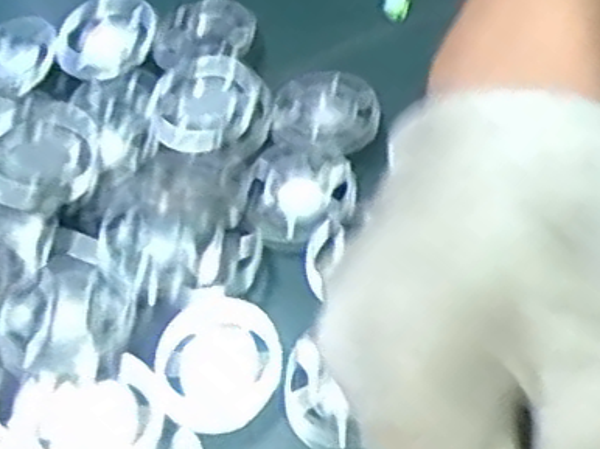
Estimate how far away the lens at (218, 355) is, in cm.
29.7
